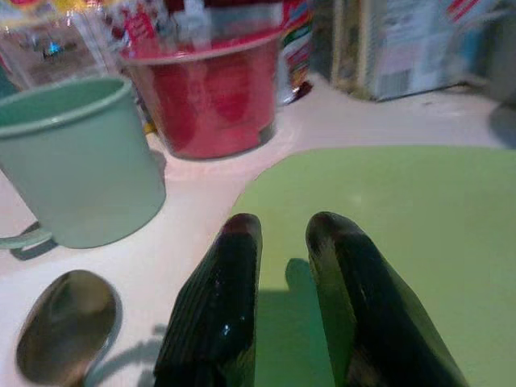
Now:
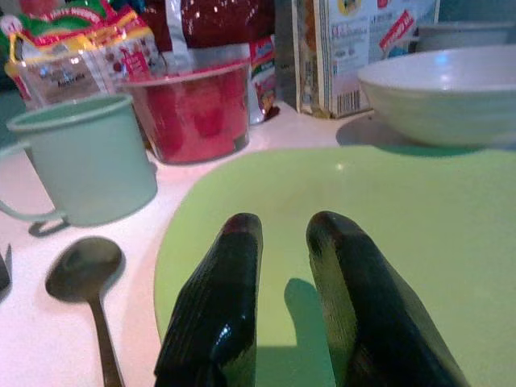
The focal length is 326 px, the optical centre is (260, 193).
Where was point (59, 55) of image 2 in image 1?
[43, 16]
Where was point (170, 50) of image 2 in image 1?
[182, 10]
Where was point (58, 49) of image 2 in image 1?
[42, 9]
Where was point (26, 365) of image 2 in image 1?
out of view
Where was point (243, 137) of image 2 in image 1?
[269, 126]
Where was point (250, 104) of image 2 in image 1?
[278, 82]
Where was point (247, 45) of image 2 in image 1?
[277, 6]
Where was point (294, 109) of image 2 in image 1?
[329, 83]
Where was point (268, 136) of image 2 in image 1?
[299, 123]
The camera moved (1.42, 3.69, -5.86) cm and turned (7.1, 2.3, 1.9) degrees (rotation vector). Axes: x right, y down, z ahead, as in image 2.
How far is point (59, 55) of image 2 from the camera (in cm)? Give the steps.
Same point in image 1: (43, 16)
Lens distortion: small
Without the rotation = (43, 16) rotated by (-7.1, -2.3, -1.9) degrees = (32, 68)
Shift in x = 32 - 59 = -27 px
Pixels from centre = 32 - 260 = -228 px
Depth = (focal length * move right - pixels from centre * move ahead) / shift = (326 * 1.42 - (-228) * (-5.86)) / (-27) = (462.92 - 1336.08) / (-27) = -873.16 / (-27) = 32.3 cm
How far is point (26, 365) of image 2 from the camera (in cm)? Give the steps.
Same point in image 1: out of view, so can't triangulate
Depth by eye: about 14.5 cm
